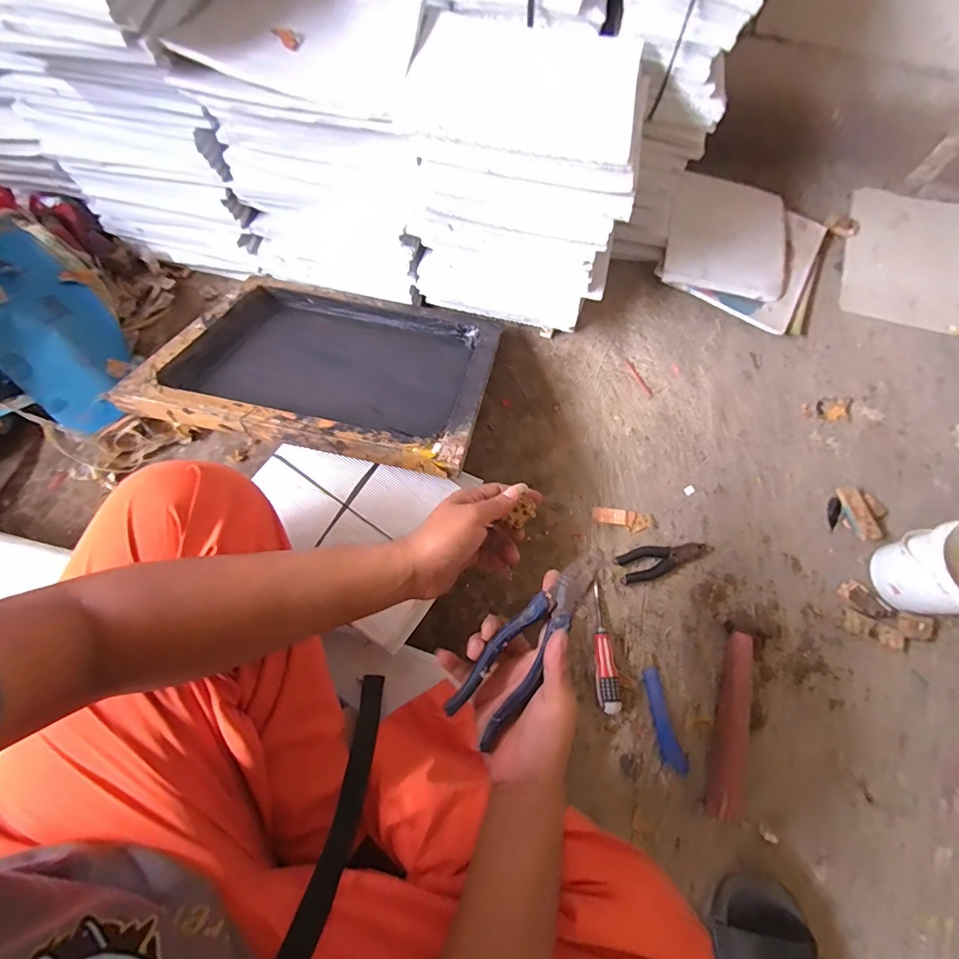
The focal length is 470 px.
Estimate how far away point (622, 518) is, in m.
0.745
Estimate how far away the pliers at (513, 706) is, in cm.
41.9
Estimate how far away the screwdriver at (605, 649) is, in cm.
68.4
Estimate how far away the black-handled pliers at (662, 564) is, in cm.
73.2
